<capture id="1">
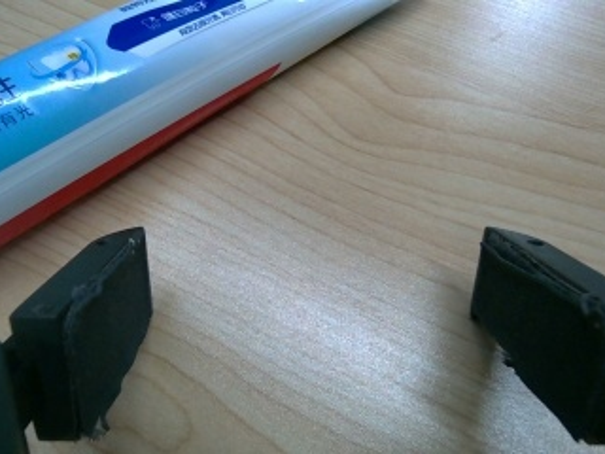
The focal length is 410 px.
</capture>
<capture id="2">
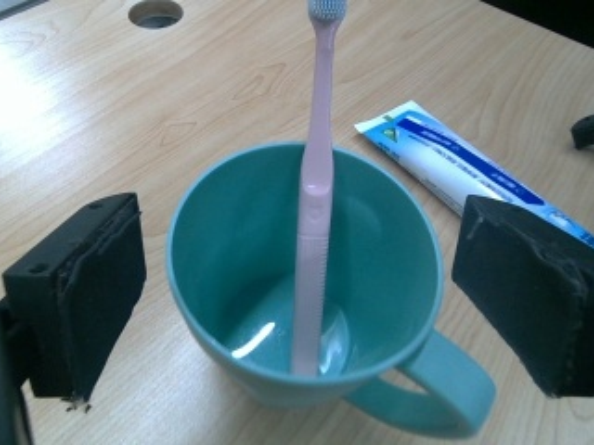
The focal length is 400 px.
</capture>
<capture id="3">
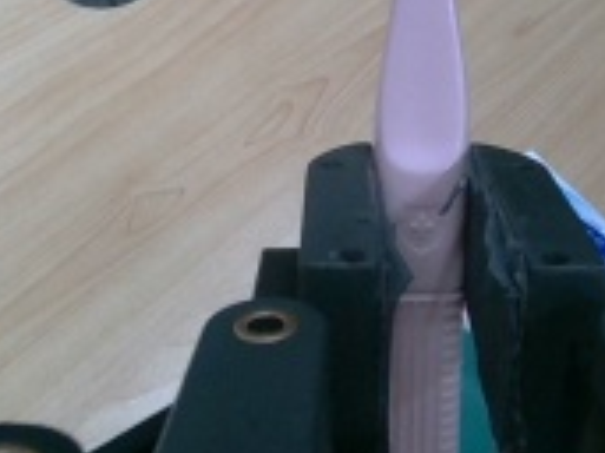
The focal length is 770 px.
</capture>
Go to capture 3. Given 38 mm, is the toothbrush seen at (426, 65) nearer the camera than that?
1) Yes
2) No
2) No
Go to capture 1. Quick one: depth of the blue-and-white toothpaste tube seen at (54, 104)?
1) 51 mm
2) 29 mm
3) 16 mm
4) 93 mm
4) 93 mm
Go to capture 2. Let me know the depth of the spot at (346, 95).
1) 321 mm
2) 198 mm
1) 321 mm
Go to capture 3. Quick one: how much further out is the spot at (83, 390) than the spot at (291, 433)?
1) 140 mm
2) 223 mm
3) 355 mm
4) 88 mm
2) 223 mm
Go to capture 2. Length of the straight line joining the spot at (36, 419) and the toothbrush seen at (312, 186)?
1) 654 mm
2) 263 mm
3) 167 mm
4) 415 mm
3) 167 mm
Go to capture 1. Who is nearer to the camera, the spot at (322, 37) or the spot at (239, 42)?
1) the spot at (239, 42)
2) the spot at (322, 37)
1) the spot at (239, 42)
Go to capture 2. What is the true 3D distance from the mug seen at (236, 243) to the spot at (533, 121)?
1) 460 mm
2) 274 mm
2) 274 mm
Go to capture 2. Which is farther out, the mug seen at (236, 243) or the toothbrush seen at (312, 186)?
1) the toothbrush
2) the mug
2) the mug
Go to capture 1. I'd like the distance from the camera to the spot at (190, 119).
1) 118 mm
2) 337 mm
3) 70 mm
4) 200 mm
1) 118 mm
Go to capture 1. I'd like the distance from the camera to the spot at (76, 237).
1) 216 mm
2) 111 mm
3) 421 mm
2) 111 mm
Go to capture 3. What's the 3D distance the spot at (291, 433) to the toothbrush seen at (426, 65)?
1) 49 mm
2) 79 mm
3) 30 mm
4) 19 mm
1) 49 mm
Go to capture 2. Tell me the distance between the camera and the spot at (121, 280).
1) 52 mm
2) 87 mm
2) 87 mm
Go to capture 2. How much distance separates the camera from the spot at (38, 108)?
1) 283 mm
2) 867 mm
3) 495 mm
1) 283 mm
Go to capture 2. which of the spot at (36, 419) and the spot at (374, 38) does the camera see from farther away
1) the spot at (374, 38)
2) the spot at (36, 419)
1) the spot at (374, 38)
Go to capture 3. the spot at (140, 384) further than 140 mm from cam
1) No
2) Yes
2) Yes
